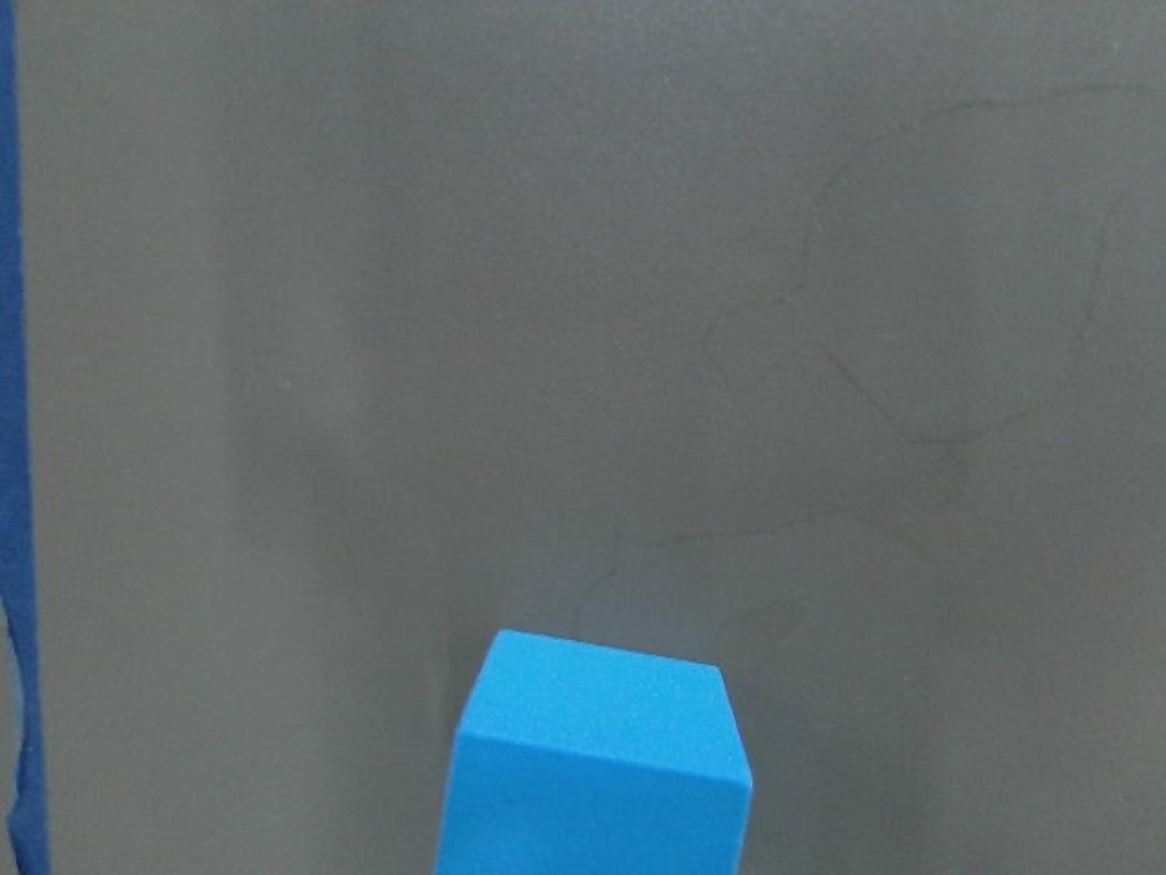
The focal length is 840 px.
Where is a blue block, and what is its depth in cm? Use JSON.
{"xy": [602, 764], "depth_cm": 13.4}
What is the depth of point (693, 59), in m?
0.175
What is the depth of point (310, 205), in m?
0.180
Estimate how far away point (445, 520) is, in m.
0.186
